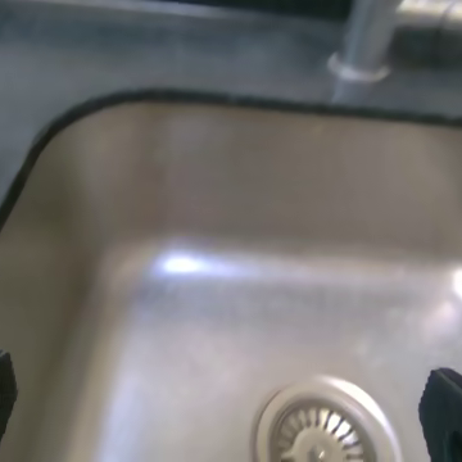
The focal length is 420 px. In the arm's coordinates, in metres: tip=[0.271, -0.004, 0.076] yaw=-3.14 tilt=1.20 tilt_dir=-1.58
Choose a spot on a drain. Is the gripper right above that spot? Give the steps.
Drain: pixel (324, 424)
Going straight down, the gripper lands at: (206, 455)
Error right in the image: about 0.102 m
Error up in the image: about 0.070 m
Image right, in the arm's axes = (cos(yaw), sin(yaw)) = (cos(-3.14), sin(-3.14)) = (-1.000, -0.002)
Image up, in the arm's axes = (-sin(yaw), cos(yaw)) = (0.002, -1.000)
Move = error right * image right + error up * image up = 0.102 * (-1.000, -0.002) + 0.070 * (0.002, -1.000) = (-0.102, -0.070) m
Target = tip + move = (0.271, -0.004) + (-0.102, -0.070) = (0.169, -0.074) m
Length of the move = sqrt((-0.102)^2 + (-0.070)^2) = 0.124 m
Lined up (within 0.02 m)? 0.124 >= 0.02, so no
